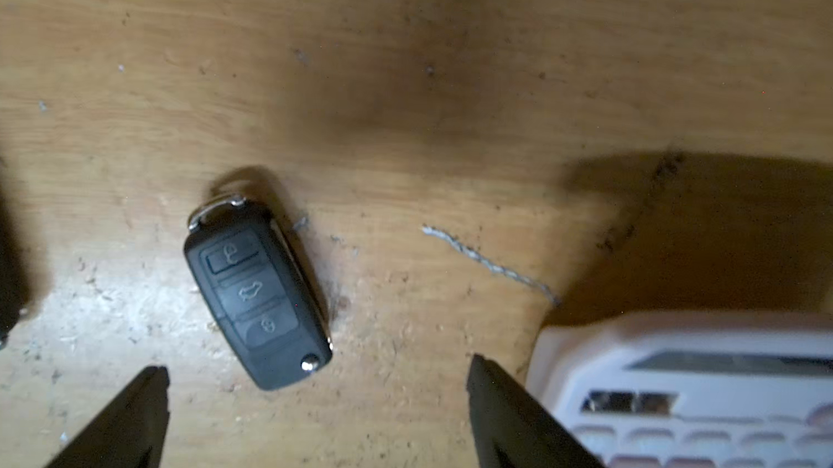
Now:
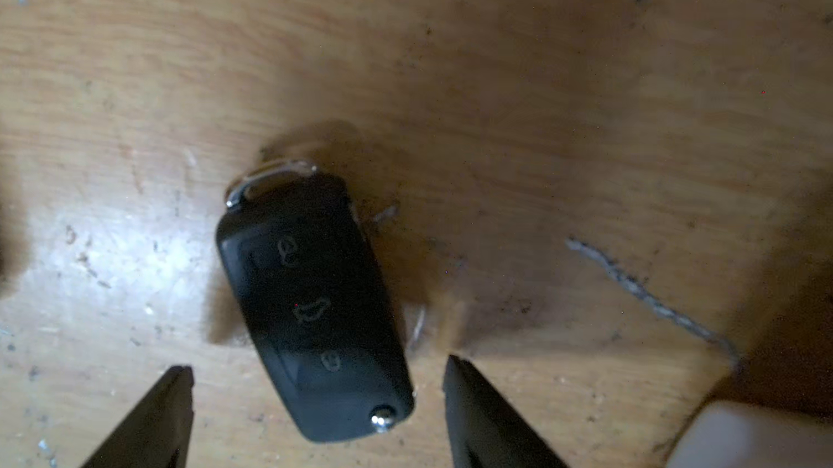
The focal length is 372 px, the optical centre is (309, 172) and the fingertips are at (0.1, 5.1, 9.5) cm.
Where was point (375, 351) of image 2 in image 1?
[298, 315]
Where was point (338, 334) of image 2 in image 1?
[271, 305]
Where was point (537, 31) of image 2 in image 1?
[373, 98]
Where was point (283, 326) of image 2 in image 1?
[234, 305]
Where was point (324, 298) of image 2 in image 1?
[258, 282]
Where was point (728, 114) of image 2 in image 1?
[501, 136]
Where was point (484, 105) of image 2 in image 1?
[351, 145]
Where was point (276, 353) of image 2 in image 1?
[231, 325]
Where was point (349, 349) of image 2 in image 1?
[280, 315]
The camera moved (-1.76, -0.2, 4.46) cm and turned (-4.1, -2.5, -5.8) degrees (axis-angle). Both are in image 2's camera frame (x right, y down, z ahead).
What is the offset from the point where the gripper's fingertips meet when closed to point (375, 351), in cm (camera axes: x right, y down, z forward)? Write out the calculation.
Match in image 1: (298, 315)
Lens distortion: small
With the camera's turn undone = (298, 315) rotated by (4.1, 2.5, 5.8) degrees = (302, 284)
Disparity in x = 302 - 375 = -73 px
Pixels from centre = 302 - 309 = -7 px
Depth = (focal length · move right - pixels from centre · move ahead) / disparity = (372 · (-1.76) - (-7) · 4.46) / (-73) = (-654.72 - (-31.22)) / (-73) = -623.5 / (-73) = 8.5 cm
Right of the camera ≈ 1.5 cm
Down from the camera ≈ 3.9 cm
From the fingertips = (right, down, depth) - fingertips = (1.5, 3.9, 8.5) - (0.1, 5.1, 9.5) = (1.4, -1.2, -1.0) cm
Is that point where the fingertips would close? maybe
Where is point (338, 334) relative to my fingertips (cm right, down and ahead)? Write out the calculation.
Match in image 1: (271, 305)
Lens distortion: small
With the camera's turn undone = (271, 305) rotated by (4.1, 2.5, 5.8) degrees = (276, 272)
Disparity in x = 276 - 338 = -62 px
Pixels from centre = 276 - 309 = -33 px
Depth = (focal length · move right - pixels from centre · move ahead) / disparity = (372 · (-1.76) - (-33) · 4.46) / (-62) = (-654.72 - (-147.18)) / (-62) = -507.54 / (-62) = 8.2 cm
Right of the camera ≈ 0.7 cm
Down from the camera ≈ 3.3 cm
From the fingertips = (right, down, depth) - fingertips = (0.7, 3.3, 8.2) - (0.1, 5.1, 9.5) = (0.6, -1.8, -1.3) cm
Is that point where the fingertips would close? no
